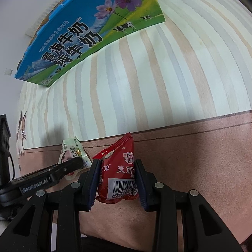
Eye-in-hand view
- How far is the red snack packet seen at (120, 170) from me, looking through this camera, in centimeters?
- 9.6 centimeters
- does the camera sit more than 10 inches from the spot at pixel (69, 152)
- no
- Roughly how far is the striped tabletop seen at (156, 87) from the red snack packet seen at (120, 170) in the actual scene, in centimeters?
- 10.3 centimeters
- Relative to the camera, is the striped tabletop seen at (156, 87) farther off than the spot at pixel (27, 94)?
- no
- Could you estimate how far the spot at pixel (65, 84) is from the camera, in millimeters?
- 220 millimeters
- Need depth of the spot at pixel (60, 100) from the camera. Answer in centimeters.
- 22.3 centimeters
